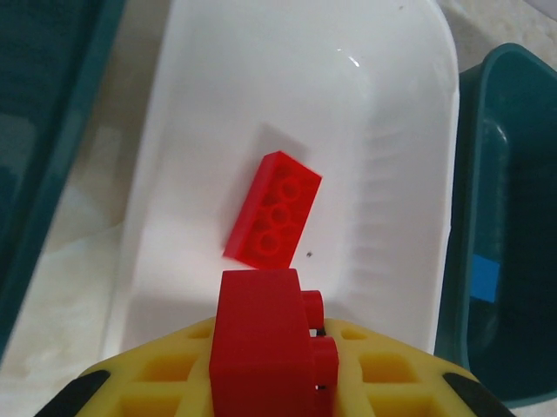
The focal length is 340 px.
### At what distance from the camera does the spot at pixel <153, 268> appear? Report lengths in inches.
6.8 inches

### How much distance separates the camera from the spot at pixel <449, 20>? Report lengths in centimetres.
30.6 centimetres

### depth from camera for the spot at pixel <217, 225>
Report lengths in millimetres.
190 millimetres

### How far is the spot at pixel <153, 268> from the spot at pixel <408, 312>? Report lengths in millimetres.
142 millimetres

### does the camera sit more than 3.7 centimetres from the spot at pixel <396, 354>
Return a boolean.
True

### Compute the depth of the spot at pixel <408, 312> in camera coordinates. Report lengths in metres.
0.194 metres

